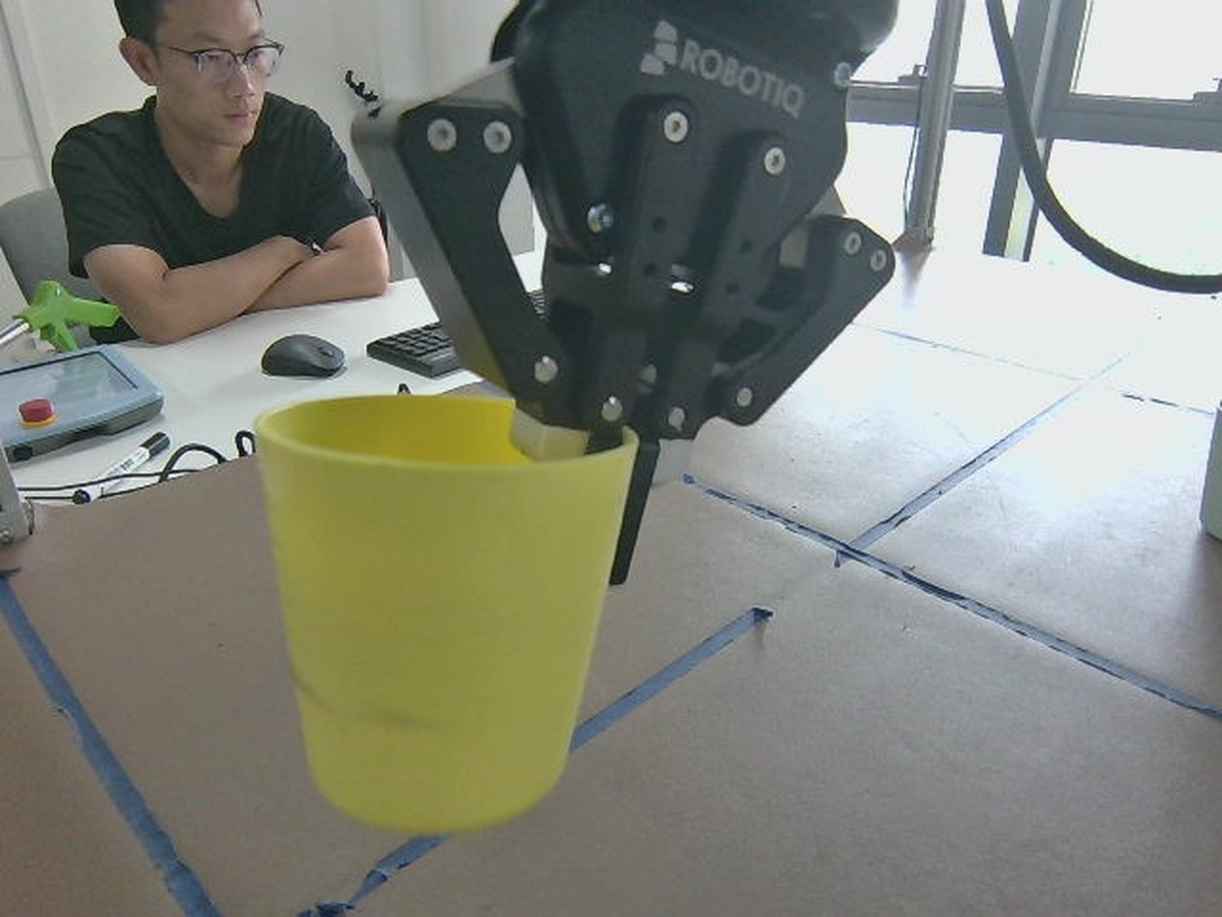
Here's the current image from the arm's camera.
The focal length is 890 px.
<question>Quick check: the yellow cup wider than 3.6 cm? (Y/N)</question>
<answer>Y</answer>
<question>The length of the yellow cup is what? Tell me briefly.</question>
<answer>Around 11.8 cm long.</answer>
